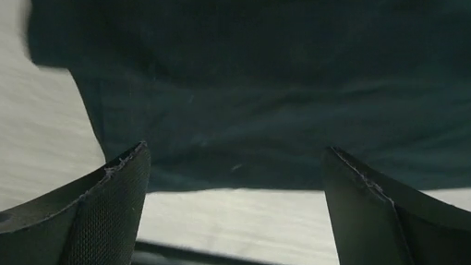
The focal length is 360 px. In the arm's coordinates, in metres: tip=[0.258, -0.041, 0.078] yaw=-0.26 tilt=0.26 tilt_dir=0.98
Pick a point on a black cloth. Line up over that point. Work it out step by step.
Black cloth: at (242, 31)
Where the gripper would land: (228, 71)
Gap right in the image ~ 0.007 m
Gap up in the image ~ 0.024 m
Image right, in the arm's axes = (cos(yaw), sin(yaw)) = (cos(-0.26), sin(-0.26)) = (0.966, -0.257)
Image up, in the arm's axes = (-sin(yaw), cos(yaw)) = (0.257, 0.966)
Move = gap right * image right + gap up * image up = 0.007 * (0.966, -0.257) + 0.024 * (0.257, 0.966) = (0.013, 0.021) m
New position = tip + move = (0.258, -0.041) + (0.013, 0.021) = (0.271, -0.020) m
Distance to move = sqrt(0.013**2 + 0.021**2) = 0.025 m
Lined up already (within 0.02 m)? 0.025 >= 0.02, so no
